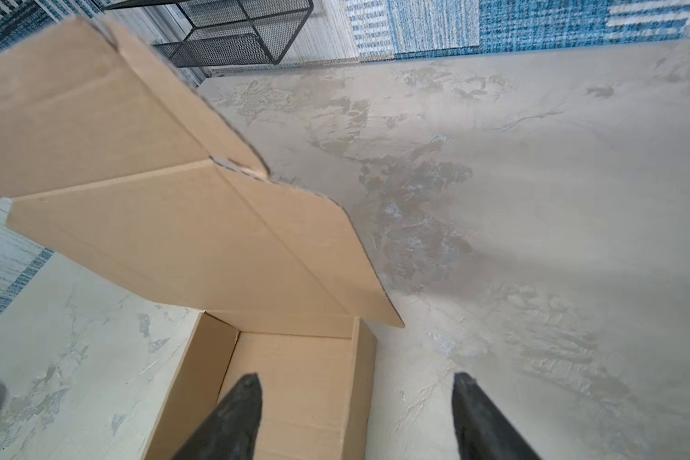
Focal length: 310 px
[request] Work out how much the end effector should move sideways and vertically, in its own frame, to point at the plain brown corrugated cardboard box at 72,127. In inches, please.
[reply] To line the gripper up with the plain brown corrugated cardboard box at 72,127 in its own frame, it should move 3.9 in to the left and 2.6 in up.
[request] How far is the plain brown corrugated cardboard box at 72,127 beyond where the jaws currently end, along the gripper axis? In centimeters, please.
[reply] 4.7 cm forward.
